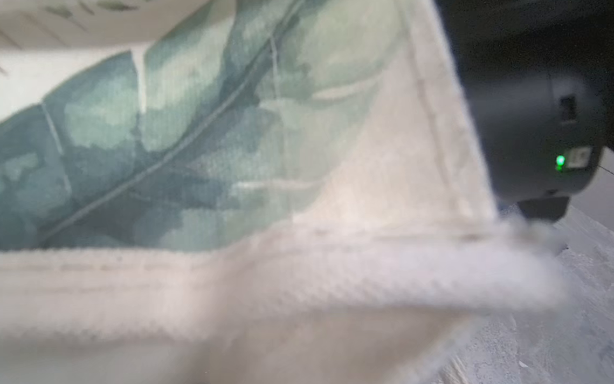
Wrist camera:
Let me check the distance from pixel (130,282) to pixel (606,269). Measure in cm. Digits only. Answer: 61.4
Has pixel (329,230) got more than 5 centimetres of space between it and the camera? (yes/no) Answer: yes
depth of pixel (130,282)
Measure in cm. Digits only. Answer: 6.9
Compute the depth of pixel (425,200) in camera coordinates. Measure in cm. Digits only. Answer: 6.7
From the camera's point of view, which is nearer: pixel (341,15) or pixel (606,269)? Answer: pixel (341,15)
Tell me the distance between pixel (315,89) and pixel (425,200). Measure in cm. Digits only. Answer: 2.8
Estimate how far from the lens pixel (374,108) is. Measure in cm. Digits only. Answer: 7.3
